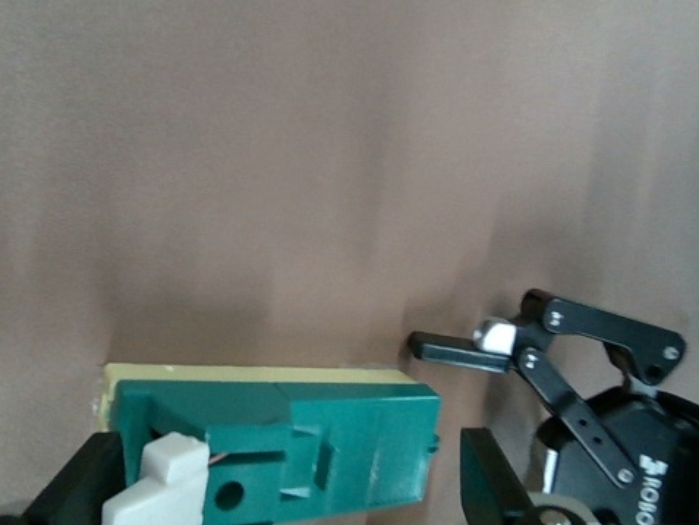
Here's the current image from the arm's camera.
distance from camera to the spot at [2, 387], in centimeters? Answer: 16.6
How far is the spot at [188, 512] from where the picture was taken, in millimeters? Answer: 138
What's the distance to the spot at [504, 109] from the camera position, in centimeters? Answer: 25.1
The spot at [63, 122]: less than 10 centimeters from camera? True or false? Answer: False.
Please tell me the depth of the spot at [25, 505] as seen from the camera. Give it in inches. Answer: 6.9
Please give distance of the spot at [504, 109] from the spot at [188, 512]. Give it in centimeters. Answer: 20.2
